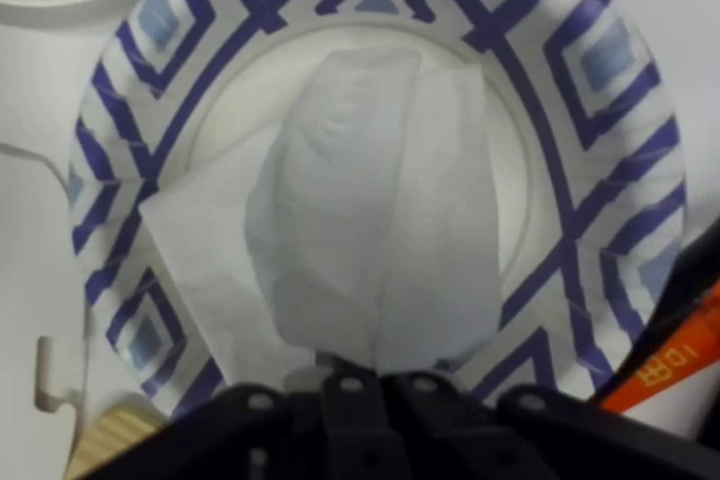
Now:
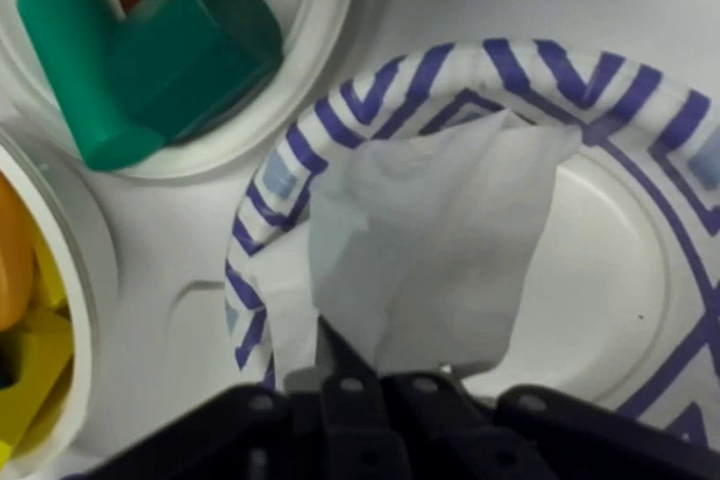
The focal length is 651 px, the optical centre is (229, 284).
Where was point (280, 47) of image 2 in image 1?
out of view
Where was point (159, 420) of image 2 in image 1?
out of view
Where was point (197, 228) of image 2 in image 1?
[17, 80]
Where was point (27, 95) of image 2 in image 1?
out of view
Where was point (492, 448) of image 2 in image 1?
on the gripper
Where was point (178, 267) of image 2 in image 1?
out of view
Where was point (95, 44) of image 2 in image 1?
out of view
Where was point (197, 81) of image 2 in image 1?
out of view
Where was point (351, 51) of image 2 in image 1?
out of view
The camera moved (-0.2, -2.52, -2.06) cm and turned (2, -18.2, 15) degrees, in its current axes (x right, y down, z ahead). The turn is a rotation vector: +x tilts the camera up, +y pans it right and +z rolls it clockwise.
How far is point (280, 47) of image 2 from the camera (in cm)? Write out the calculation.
In image 1: out of view, so can't triangulate
Depth by eye ≈ 19.1 cm
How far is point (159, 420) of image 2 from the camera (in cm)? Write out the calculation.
In image 1: out of view, so can't triangulate
Depth by eye ≈ 28.3 cm
